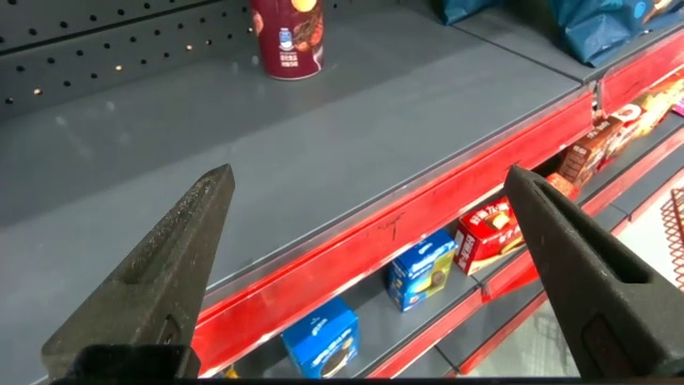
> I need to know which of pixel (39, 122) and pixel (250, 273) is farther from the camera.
Pixel (39, 122) is more distant.
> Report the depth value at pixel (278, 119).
Pixel (278, 119) sits about 298 mm away.
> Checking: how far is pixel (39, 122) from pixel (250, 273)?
Roughly 259 mm.
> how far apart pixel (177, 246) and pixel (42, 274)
They're about 181 mm apart.
